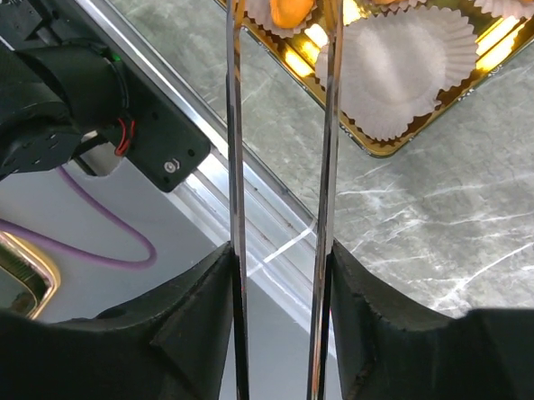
Is the tray at (502, 37) found to the left or right of the orange fish cookie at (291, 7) in this wrist-cam image?
[A] left
[B] right
[B] right
Along the gripper's pointing axis, does a displacement of 0.07 m bring the fingertips beyond the plane level with the orange fish cookie?
[A] Yes
[B] No
[B] No
